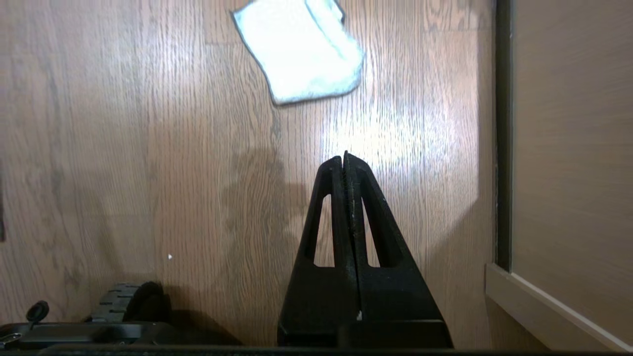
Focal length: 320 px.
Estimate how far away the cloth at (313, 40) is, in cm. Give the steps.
Real size ~ 15.3 cm
Endpoints: (260, 67), (342, 26)
Size in pixels = sqrt((342 - 260)**2 + (67 - 26)**2) = 92 px
Depth = focal length * real size / size in pixels = 320 * 15.3 / 92 = 53.2 cm
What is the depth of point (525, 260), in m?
0.482
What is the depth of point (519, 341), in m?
0.593
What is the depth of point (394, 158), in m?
0.565
